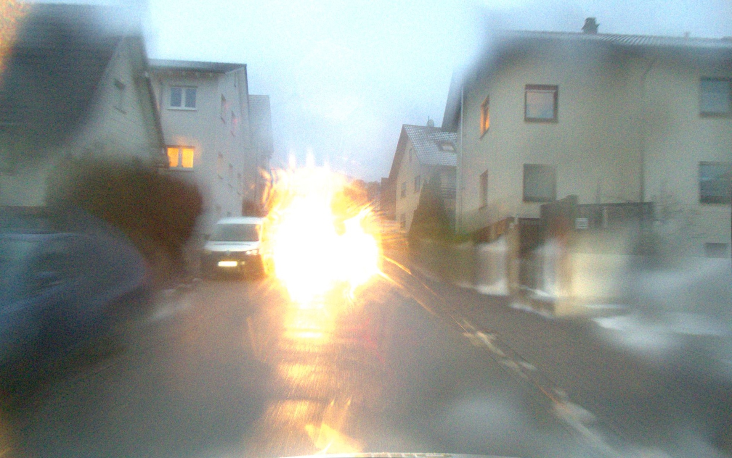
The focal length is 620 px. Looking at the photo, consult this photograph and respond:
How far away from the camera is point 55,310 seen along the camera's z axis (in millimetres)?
5726

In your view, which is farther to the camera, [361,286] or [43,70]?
[43,70]

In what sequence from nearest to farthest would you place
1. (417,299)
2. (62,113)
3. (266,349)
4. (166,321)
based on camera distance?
(266,349)
(166,321)
(417,299)
(62,113)

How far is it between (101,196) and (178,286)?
3055mm

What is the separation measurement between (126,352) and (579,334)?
6026 mm

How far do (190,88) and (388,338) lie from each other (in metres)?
25.6

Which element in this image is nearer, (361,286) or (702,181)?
(361,286)

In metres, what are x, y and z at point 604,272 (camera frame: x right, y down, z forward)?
(4.97, 0.96, 13.17)

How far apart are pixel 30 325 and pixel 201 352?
2.43m

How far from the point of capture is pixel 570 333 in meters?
8.66

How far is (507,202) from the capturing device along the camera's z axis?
21.9 m

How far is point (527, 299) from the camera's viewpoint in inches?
499

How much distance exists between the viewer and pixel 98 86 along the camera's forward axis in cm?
1876

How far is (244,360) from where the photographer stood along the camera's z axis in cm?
716

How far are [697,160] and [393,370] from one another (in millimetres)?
17686

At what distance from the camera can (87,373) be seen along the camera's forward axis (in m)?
6.60

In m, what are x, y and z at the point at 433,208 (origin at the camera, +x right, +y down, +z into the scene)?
(4.49, -1.18, 44.74)

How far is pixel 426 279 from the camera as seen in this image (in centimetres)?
1751

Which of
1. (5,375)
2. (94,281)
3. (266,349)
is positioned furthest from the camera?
(266,349)

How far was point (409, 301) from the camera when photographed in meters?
12.9

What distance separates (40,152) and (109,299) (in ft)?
42.2

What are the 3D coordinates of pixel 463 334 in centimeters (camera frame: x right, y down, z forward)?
(131, 150, 888)

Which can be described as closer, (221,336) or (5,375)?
(5,375)
